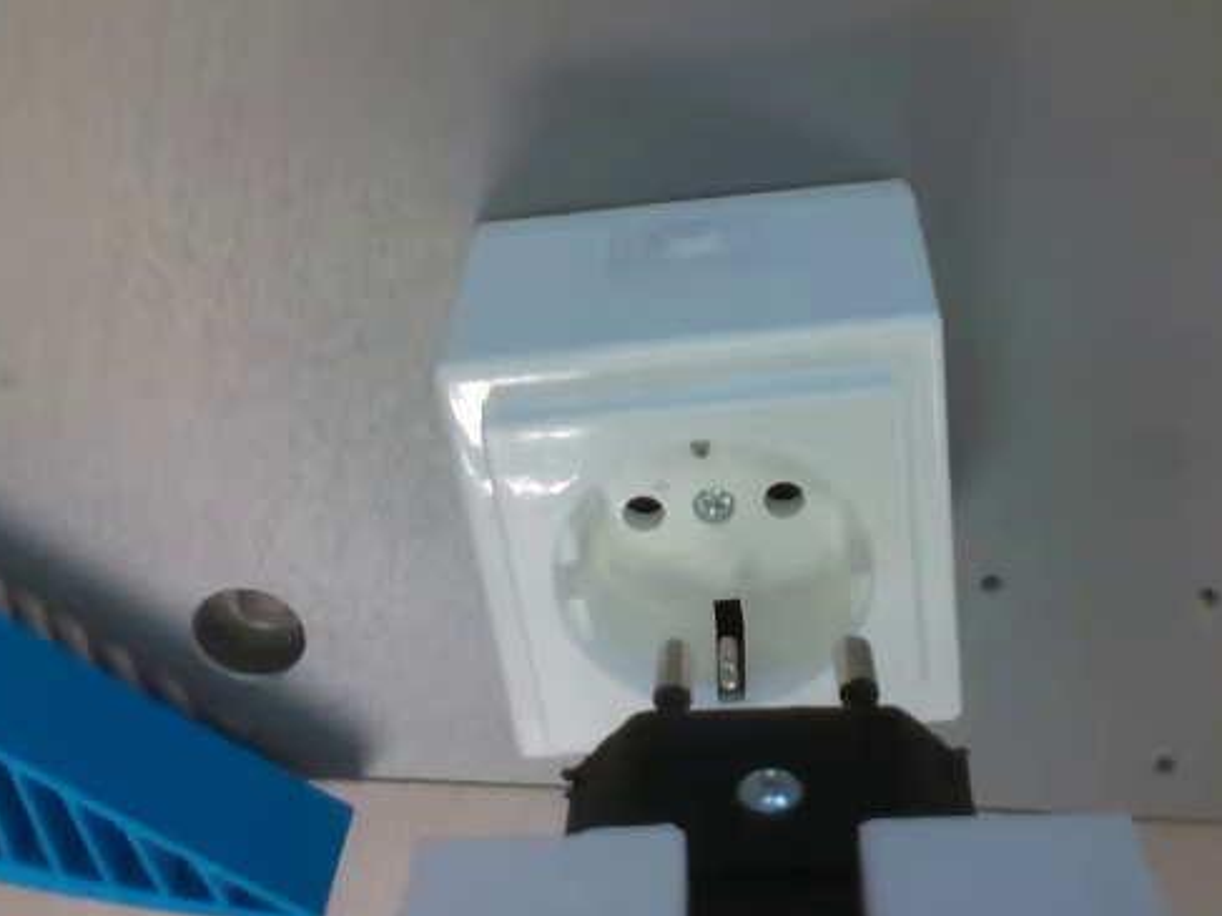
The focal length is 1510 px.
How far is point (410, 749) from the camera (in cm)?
26.7
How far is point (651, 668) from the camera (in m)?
0.200
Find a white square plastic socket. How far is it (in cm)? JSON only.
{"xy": [693, 387], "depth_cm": 17.9}
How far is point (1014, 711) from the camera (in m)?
0.261
